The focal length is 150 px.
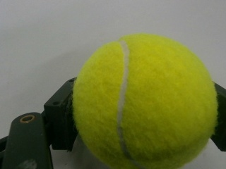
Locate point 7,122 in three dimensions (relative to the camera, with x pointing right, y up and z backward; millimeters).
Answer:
(-65, -23, -98)

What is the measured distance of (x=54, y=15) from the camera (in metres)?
0.130

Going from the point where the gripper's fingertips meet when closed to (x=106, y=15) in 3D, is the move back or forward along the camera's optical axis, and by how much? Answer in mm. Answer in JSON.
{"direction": "forward", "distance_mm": 27}

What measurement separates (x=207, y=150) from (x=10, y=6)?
188 mm

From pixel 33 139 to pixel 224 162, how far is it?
5.01 inches

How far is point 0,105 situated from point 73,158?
57 mm

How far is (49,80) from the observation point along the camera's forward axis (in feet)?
0.363

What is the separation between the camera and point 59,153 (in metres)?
0.096

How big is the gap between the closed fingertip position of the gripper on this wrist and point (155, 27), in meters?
0.067

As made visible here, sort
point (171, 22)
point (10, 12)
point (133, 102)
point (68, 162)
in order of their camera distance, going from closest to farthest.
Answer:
point (133, 102) → point (68, 162) → point (10, 12) → point (171, 22)

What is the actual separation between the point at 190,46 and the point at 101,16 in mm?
87

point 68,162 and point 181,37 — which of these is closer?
point 68,162

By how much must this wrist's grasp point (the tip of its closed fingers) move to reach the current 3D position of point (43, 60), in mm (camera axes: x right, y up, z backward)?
(-67, 20, -4)

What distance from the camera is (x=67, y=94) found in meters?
0.080

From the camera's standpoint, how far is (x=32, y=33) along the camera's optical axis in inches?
4.77

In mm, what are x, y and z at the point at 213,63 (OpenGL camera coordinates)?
(94, 19, -137)

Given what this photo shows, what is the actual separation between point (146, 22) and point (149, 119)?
0.114 meters

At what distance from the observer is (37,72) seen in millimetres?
112

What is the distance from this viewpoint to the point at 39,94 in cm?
10.7

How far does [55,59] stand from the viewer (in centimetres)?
11.7

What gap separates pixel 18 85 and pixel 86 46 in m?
0.056

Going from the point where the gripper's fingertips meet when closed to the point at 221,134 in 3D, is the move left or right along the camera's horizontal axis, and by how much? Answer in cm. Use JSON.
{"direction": "right", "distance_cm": 3.9}

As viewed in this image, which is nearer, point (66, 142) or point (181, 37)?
point (66, 142)

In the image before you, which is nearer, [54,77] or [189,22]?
[54,77]

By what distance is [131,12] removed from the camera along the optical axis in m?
0.143

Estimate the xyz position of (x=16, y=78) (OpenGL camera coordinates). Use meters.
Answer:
(-0.066, 0.004, -0.108)

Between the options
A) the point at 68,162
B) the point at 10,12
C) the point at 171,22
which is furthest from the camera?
the point at 171,22
